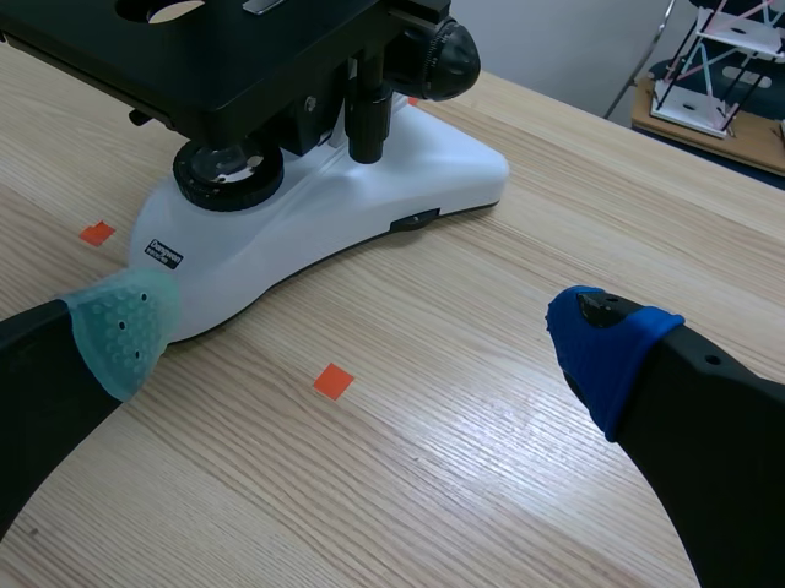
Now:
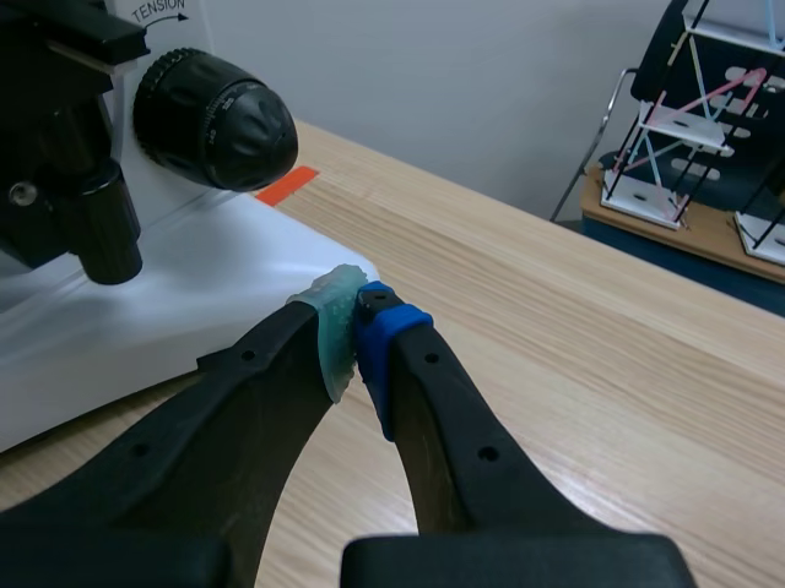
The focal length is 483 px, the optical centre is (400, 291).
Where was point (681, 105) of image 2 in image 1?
[741, 12]
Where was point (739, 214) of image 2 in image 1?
[783, 123]
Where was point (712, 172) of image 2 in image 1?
[763, 80]
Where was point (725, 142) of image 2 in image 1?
[781, 49]
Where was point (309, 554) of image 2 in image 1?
[483, 342]
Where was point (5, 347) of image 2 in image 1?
[301, 205]
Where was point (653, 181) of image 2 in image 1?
[704, 91]
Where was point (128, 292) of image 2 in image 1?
[357, 172]
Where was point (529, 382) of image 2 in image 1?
[615, 245]
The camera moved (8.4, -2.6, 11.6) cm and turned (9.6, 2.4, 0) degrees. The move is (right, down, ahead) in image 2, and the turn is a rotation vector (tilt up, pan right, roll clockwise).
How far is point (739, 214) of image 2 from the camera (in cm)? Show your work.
Same point in image 1: (783, 123)
Lens distortion: small
Corrected for the turn = (783, 123) rotated by (-9.6, -2.4, 0) degrees = (736, 213)
Shift in x = 736 - 739 = -3 px, too small to triangulate
Depth ≈ 95.8 cm
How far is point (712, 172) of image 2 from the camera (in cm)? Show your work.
Same point in image 1: (763, 80)
Lens distortion: small
Corrected for the turn = (763, 80) rotated by (-9.6, -2.4, 0) degrees = (714, 175)
Shift in y = 175 - 172 = 3 px, too small to triangulate
Depth ≈ 94.8 cm
